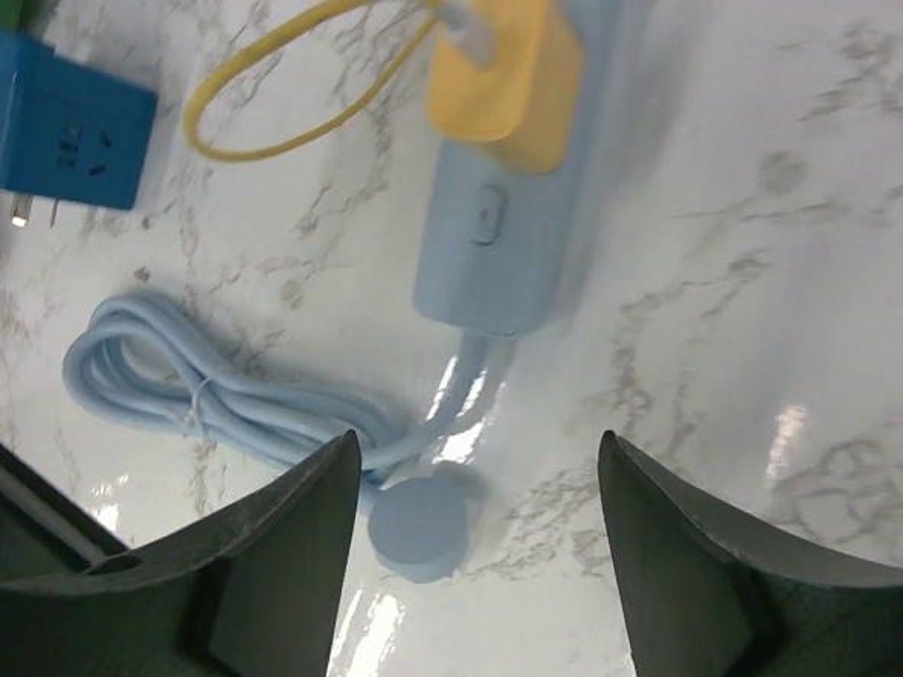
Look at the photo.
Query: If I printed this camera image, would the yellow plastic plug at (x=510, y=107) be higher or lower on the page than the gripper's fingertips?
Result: higher
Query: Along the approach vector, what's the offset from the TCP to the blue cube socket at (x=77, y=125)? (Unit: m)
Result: 0.163
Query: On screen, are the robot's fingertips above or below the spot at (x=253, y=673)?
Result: above
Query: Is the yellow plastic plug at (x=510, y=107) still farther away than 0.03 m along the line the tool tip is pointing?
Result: yes
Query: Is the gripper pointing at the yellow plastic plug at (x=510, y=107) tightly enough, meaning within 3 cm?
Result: no
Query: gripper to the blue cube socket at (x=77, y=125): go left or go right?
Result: left
